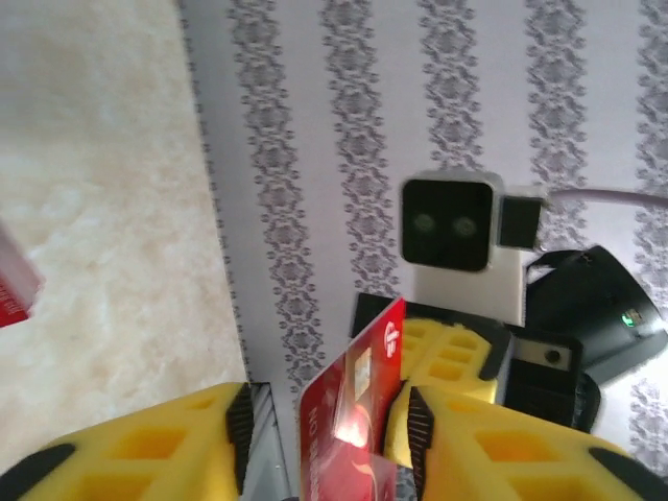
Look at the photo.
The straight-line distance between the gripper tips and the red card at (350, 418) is 0.2 inches.
